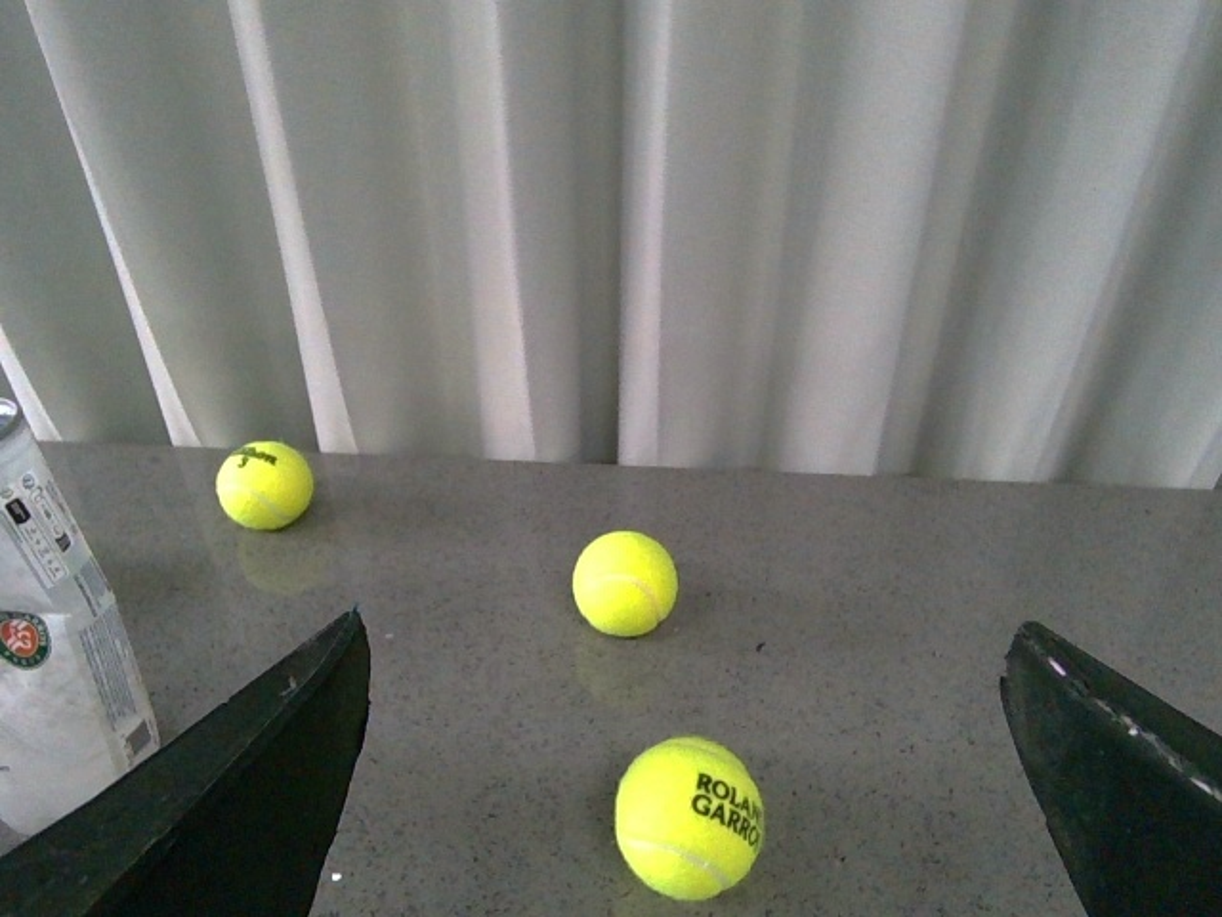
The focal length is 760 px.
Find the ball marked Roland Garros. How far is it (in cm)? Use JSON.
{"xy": [690, 814], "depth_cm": 31.8}
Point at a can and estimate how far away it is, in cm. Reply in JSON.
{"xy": [58, 671], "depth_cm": 32.0}
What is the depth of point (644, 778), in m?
0.34
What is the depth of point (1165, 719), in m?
0.08
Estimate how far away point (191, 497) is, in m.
0.65
